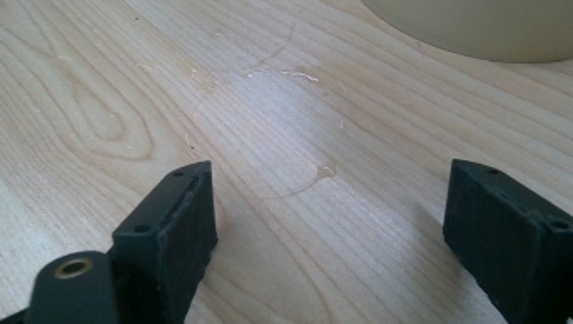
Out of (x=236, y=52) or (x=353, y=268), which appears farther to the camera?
(x=236, y=52)

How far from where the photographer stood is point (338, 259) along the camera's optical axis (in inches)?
4.01

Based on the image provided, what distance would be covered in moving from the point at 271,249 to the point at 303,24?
0.10 metres

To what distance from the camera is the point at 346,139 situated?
12.2 cm

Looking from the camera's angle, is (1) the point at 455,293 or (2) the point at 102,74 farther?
(2) the point at 102,74

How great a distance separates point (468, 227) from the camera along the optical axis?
0.268ft

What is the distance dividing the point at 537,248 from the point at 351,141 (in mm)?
68

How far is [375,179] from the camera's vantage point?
11.4cm

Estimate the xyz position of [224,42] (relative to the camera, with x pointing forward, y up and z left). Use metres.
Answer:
(0.147, 0.048, 0.025)

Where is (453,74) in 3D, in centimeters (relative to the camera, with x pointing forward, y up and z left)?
(13.5, 3.3, -6.4)

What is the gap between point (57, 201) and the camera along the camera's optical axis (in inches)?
4.47

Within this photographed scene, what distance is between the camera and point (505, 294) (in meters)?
0.07

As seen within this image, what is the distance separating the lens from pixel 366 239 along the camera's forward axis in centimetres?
10.5

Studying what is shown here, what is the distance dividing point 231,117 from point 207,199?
48 millimetres

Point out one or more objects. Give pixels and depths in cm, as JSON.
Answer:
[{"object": "tabletop", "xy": [112, 84], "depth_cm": 13.7}, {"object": "cream round container", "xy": [486, 4], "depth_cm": 12.2}]

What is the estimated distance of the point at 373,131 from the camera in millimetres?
123

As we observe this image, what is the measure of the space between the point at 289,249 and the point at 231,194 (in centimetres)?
2.5
